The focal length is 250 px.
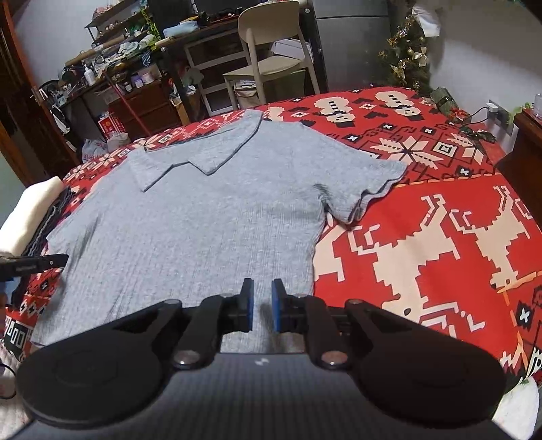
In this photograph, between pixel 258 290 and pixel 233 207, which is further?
pixel 233 207

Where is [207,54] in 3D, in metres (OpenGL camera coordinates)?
(-0.412, 1.279, -1.571)

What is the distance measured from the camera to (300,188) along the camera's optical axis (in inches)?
10.80

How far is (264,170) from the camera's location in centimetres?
31.9

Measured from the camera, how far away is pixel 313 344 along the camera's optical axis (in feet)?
0.202

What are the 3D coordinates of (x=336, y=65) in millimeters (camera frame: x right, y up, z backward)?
(478, 1005, -1328)

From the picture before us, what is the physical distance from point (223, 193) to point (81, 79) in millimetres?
2221

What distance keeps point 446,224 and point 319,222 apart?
131 millimetres

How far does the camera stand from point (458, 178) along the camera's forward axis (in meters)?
0.230

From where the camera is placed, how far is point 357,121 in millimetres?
364

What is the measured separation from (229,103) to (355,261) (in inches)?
76.42

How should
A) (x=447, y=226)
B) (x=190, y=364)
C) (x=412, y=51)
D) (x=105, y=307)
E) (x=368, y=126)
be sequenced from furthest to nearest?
(x=412, y=51) → (x=368, y=126) → (x=105, y=307) → (x=447, y=226) → (x=190, y=364)

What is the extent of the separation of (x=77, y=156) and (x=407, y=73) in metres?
2.576

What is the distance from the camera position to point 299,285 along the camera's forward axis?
199mm

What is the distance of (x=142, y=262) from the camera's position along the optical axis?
10.35 inches

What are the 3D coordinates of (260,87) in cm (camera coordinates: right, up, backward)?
(-0.4, 58.3, -97.4)

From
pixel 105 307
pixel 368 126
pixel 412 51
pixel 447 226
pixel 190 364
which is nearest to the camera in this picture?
pixel 190 364

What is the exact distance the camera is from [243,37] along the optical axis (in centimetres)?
83.0

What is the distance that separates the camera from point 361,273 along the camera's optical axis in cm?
19.5

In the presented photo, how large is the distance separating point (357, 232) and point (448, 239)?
9.3cm

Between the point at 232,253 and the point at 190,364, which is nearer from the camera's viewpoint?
the point at 190,364

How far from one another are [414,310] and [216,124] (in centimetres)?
48.2

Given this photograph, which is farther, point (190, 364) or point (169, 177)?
point (169, 177)
